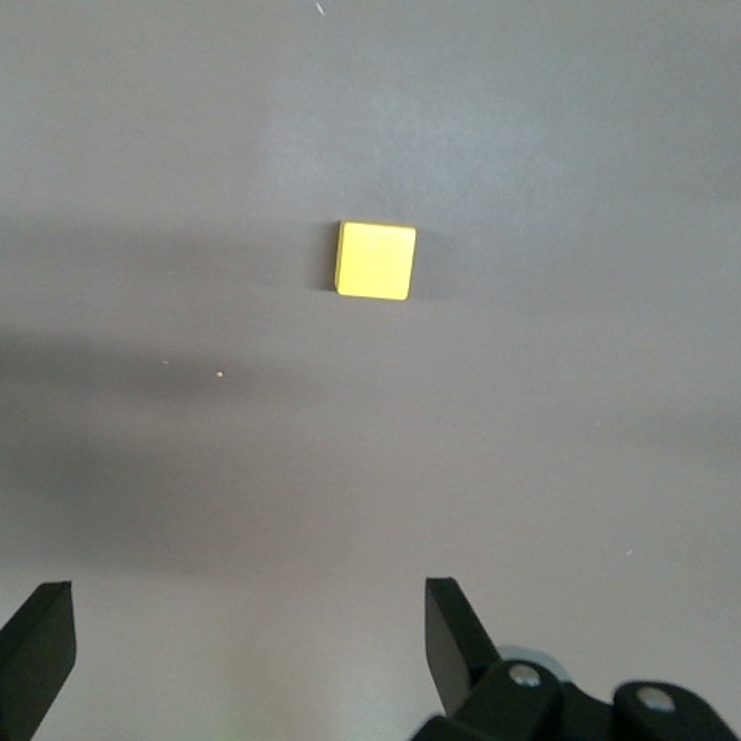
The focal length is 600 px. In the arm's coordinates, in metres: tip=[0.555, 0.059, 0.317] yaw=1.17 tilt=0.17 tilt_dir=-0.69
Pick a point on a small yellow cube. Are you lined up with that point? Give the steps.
Small yellow cube: at (372, 250)
Going straight down, the gripper lands at: (290, 337)
Gap right in the picture ≈ 0.058 m
Gap up in the picture ≈ 0.070 m
Picture right, in the arm's axes = (cos(yaw), sin(yaw)) = (cos(1.17), sin(1.17)) = (0.390, 0.921)
Picture up, in the arm's axes = (-sin(yaw), cos(yaw)) = (-0.921, 0.390)
Move = gap right × picture right + gap up × picture up = 0.058 × (0.390, 0.921) + 0.070 × (-0.921, 0.390) = (-0.042, 0.081) m
New position = tip + move = (0.555, 0.059) + (-0.042, 0.081) = (0.513, 0.140) m
Length of the move = √((-0.042)² + 0.081²) = 0.091 m
Lined up (within 0.02 m)? 0.091 ≥ 0.02, so no
